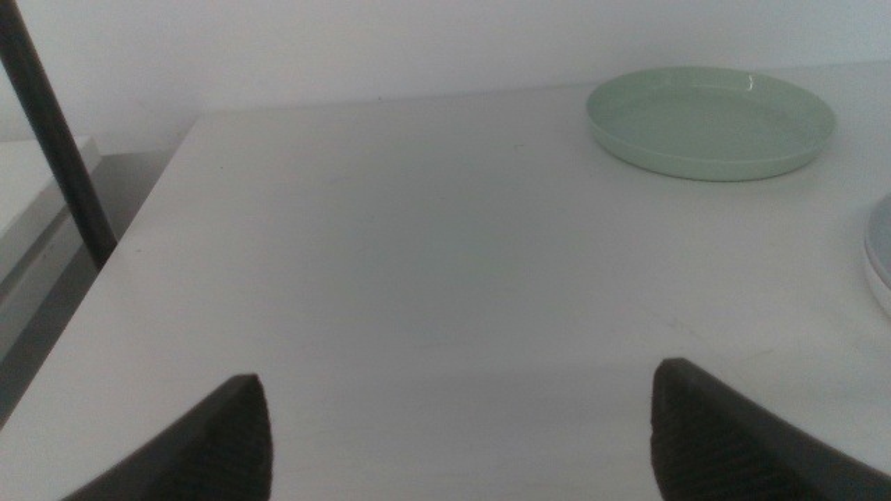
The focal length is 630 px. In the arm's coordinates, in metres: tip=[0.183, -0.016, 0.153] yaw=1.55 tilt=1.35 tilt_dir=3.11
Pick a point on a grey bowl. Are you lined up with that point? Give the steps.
Grey bowl: pixel (880, 251)
Going straight down, the gripper lands: below the picture
Offset right in the picture ≈ 0.251 m
Offset up in the picture ≈ 0.221 m
Picture right, in the arm's axes = (cos(yaw), sin(yaw)) = (cos(1.55), sin(1.55)) = (0.021, 1.000)
Picture up, in the arm's axes = (-sin(yaw), cos(yaw)) = (-1.000, 0.021)
Move = offset right · picture right + offset up · picture up = 0.251 · (0.021, 1.000) + 0.221 · (-1.000, 0.021) = (-0.216, 0.256) m
Target = tip + move = (0.183, -0.016) + (-0.216, 0.256) = (-0.033, 0.240) m
Length of the move = √((-0.216)² + 0.256²) = 0.335 m
Lined up (within 0.02 m)? 0.335 ≥ 0.02, so no
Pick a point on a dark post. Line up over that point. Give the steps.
Dark post: pixel (57, 132)
Going straight down, the gripper lands: below the picture
Offset right in the picture ≈ -0.228 m
Offset up in the picture ≈ 0.267 m
Picture right, in the arm's axes = (cos(yaw), sin(yaw)) = (cos(1.55), sin(1.55)) = (0.021, 1.000)
Picture up, in the arm's axes = (-sin(yaw), cos(yaw)) = (-1.000, 0.021)
Move = offset right · picture right + offset up · picture up = -0.228 · (0.021, 1.000) + 0.267 · (-1.000, 0.021) = (-0.272, -0.222) m
Target = tip + move = (0.183, -0.016) + (-0.272, -0.222) = (-0.089, -0.238) m
Length of the move = √((-0.272)² + (-0.222)²) = 0.351 m
Lined up before the move (within 0.02 m)? 0.351 ≥ 0.02, so no
